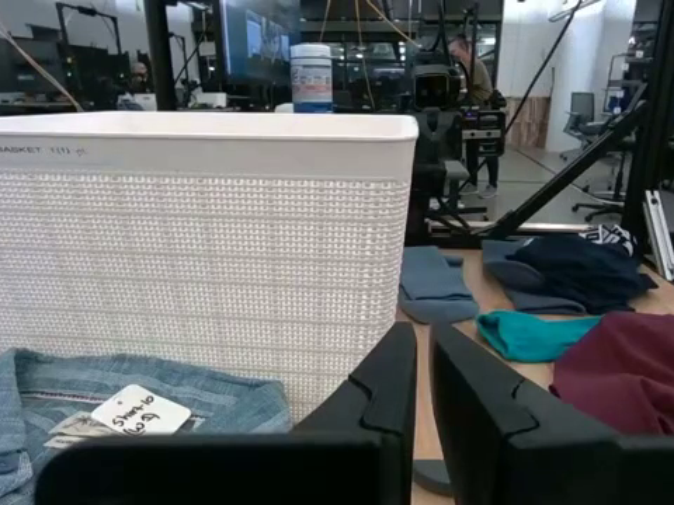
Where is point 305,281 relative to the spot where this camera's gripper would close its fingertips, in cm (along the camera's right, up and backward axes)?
(-3.9, 0.2, -18.7)

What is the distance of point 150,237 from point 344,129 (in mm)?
305

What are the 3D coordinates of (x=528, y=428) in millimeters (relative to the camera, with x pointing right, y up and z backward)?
(25, -23, -57)

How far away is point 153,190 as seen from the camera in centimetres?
28.5

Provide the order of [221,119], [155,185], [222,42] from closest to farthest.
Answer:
[155,185], [221,119], [222,42]

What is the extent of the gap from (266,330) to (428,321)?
9.45 inches

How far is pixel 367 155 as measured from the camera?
25.7 centimetres

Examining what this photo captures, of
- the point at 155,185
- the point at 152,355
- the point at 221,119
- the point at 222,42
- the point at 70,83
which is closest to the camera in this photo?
the point at 155,185

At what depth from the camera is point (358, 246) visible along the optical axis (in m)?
0.280

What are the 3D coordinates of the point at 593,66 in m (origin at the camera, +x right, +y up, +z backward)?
(2.834, 2.061, -4.802)

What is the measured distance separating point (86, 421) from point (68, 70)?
513.4 cm

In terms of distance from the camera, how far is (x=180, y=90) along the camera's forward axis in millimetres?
1198

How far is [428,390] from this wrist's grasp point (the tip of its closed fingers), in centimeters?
30.2

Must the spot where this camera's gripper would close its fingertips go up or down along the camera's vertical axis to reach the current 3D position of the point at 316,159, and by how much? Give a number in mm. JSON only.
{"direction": "up", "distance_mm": 73}

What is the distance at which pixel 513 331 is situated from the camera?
0.442 meters

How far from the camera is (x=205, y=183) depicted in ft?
0.913

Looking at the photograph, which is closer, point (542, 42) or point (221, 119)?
point (221, 119)

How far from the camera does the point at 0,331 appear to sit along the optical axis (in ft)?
1.146

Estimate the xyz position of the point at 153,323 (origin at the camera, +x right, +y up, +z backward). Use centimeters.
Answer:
(-12.7, -4.9, -32.6)

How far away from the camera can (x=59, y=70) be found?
444.9 centimetres

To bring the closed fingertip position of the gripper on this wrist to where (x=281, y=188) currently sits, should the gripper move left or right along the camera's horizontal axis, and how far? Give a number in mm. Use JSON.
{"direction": "left", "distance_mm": 51}

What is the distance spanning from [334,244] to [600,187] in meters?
5.330

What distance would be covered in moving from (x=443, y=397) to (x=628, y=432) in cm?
24.5

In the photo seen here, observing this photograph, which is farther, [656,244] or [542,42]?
[542,42]

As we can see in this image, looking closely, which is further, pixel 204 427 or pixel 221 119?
pixel 221 119

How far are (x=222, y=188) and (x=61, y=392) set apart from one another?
0.177m

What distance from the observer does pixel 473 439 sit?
0.070m
